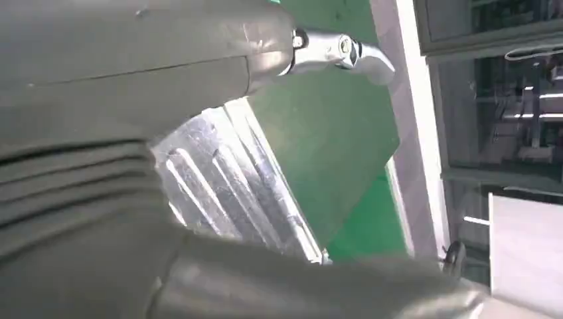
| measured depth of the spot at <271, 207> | 35.1 centimetres |
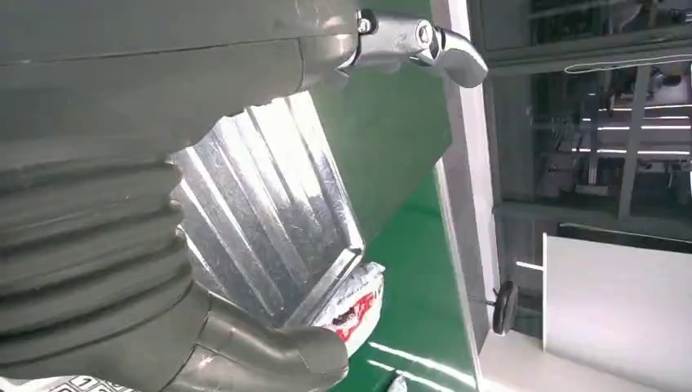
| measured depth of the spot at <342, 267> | 38.1 centimetres |
